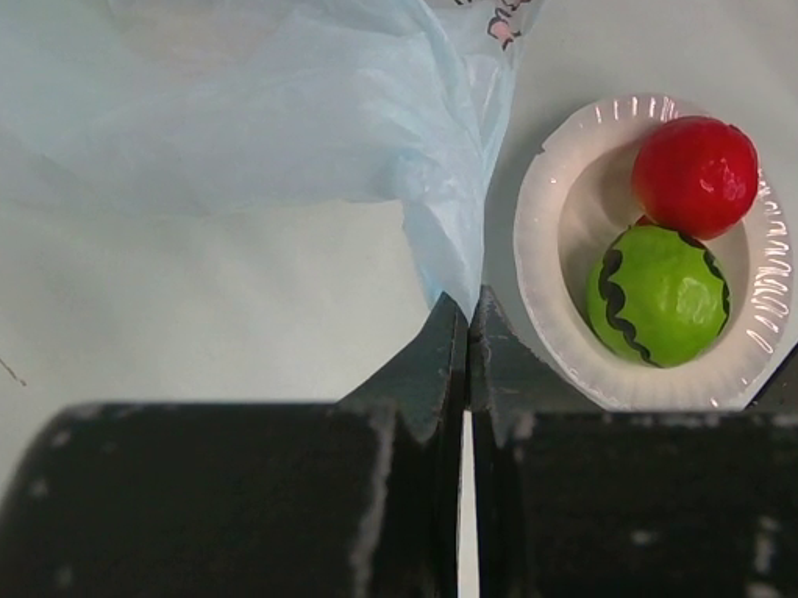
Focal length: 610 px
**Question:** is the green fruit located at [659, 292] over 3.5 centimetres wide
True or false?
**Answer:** True

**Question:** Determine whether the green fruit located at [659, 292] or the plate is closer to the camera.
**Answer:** The green fruit

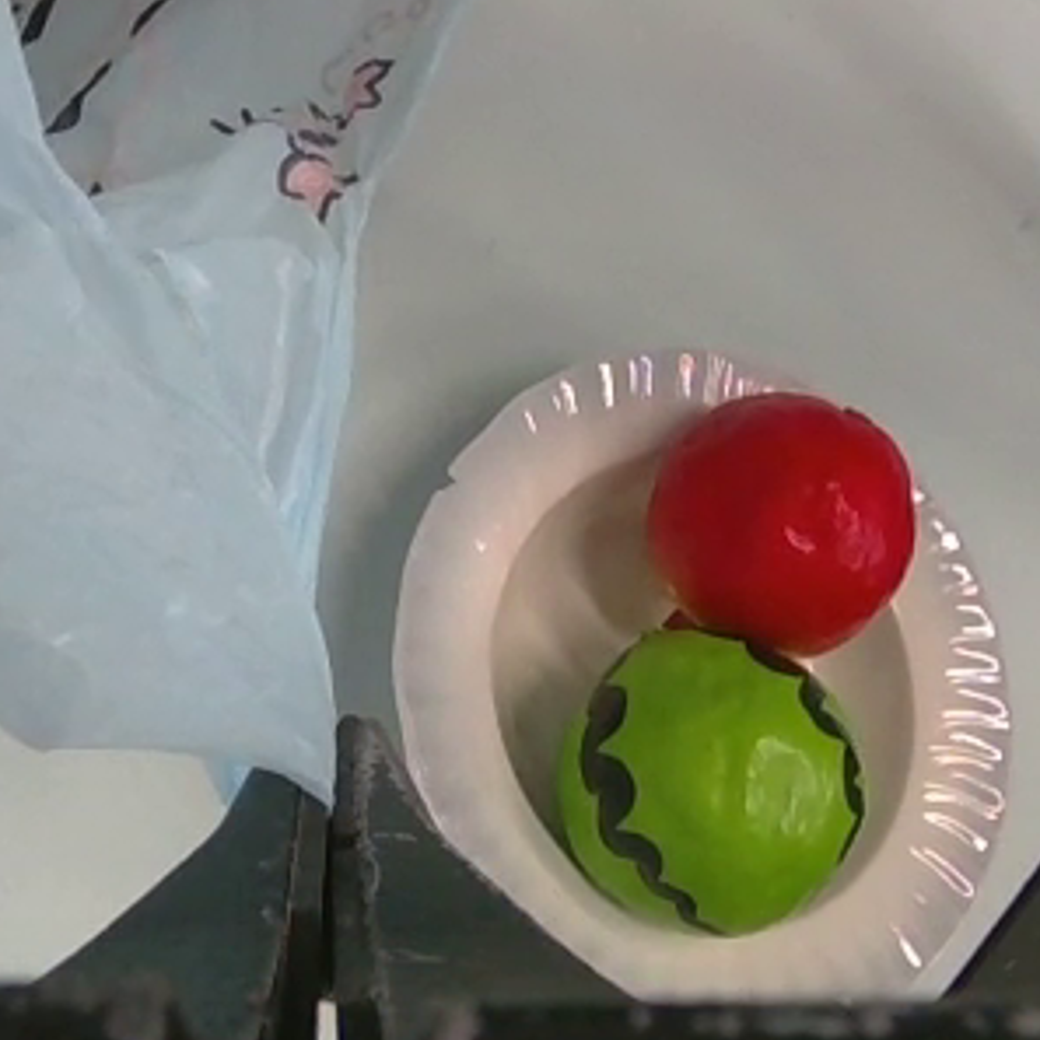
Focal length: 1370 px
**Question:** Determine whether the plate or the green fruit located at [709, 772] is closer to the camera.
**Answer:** The green fruit

